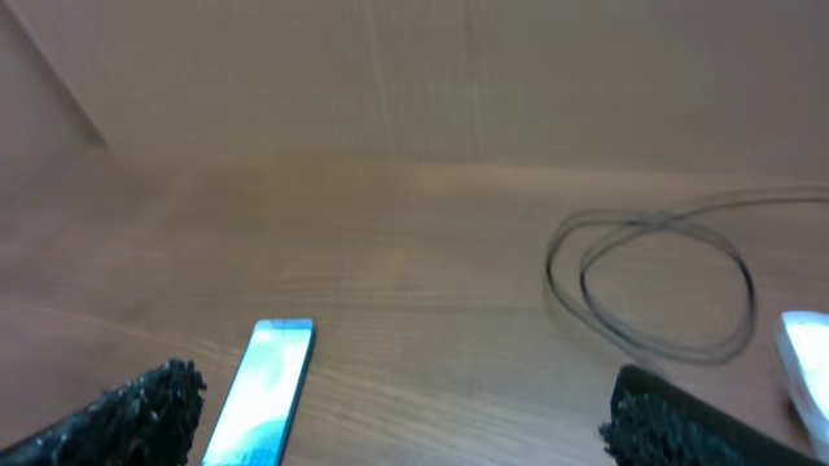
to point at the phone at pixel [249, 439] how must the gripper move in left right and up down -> Left 5.9 in / down 10.3 in.
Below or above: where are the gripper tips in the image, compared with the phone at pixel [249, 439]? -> Above.
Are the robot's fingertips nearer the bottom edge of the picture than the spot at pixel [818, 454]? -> No.
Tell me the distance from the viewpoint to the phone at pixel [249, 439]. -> 15.0 in.
